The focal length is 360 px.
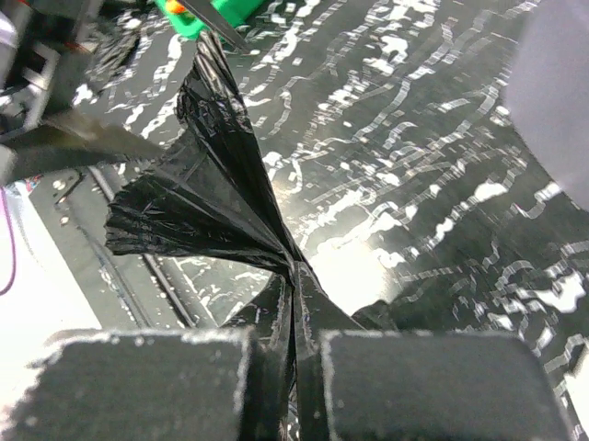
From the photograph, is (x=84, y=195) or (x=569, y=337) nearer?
(x=569, y=337)

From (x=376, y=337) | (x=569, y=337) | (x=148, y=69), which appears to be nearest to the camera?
(x=376, y=337)

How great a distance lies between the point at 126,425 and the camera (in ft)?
0.096

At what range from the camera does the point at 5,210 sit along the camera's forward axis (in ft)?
1.928

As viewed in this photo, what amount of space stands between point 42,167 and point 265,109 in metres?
0.295

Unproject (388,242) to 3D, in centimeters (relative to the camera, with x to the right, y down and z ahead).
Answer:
(10.2, 2.0, 40.7)

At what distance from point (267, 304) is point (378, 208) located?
332mm

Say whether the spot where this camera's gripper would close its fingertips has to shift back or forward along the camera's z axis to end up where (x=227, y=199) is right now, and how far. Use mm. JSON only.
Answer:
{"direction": "back", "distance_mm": 22}

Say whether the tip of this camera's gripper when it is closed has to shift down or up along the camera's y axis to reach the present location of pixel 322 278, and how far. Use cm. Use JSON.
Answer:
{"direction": "down", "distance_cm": 4.6}

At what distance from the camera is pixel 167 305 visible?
49.4cm

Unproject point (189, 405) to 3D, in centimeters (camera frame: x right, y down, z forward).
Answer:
(-0.9, 1.5, 3.0)

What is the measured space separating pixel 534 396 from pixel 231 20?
1.653 feet

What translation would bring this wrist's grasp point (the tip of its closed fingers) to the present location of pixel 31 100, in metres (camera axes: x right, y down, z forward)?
(-0.137, -0.084, 0.036)

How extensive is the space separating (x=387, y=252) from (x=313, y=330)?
343 millimetres

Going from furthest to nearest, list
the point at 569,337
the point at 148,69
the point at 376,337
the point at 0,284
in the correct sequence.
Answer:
1. the point at 0,284
2. the point at 148,69
3. the point at 569,337
4. the point at 376,337

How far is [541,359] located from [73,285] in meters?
0.618

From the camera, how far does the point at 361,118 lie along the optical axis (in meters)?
0.416

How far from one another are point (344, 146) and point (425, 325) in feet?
0.728

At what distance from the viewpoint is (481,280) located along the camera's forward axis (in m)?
0.378

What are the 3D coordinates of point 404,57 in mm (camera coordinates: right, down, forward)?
(119, -187, 401)

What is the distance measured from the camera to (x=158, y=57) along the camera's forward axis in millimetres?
500

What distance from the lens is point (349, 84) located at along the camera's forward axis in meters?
0.420

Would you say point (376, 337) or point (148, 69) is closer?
point (376, 337)

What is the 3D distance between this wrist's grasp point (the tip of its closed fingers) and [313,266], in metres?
0.286

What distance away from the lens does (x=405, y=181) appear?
40.1 cm

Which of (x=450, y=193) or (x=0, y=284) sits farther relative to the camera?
(x=0, y=284)

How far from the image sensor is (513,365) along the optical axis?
0.032 metres
